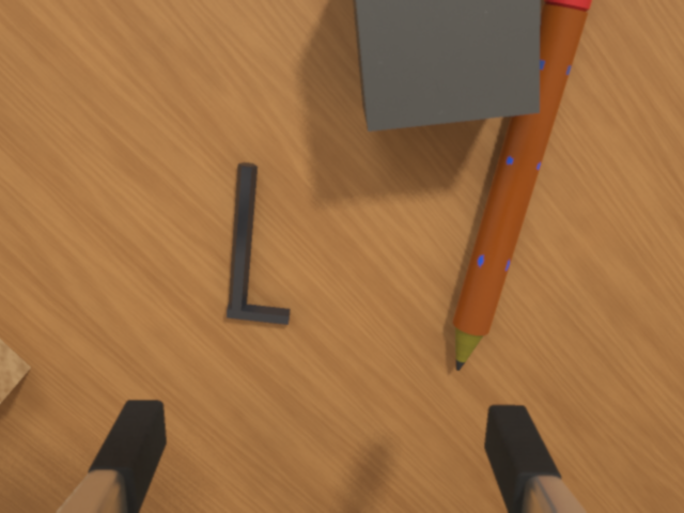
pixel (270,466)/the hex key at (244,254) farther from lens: pixel (270,466)
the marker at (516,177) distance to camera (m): 0.210
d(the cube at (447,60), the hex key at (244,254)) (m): 0.100
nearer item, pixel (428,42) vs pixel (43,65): pixel (428,42)
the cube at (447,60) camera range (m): 0.166
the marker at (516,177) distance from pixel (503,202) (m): 0.009
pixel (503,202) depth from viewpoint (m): 0.214
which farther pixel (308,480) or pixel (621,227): pixel (308,480)
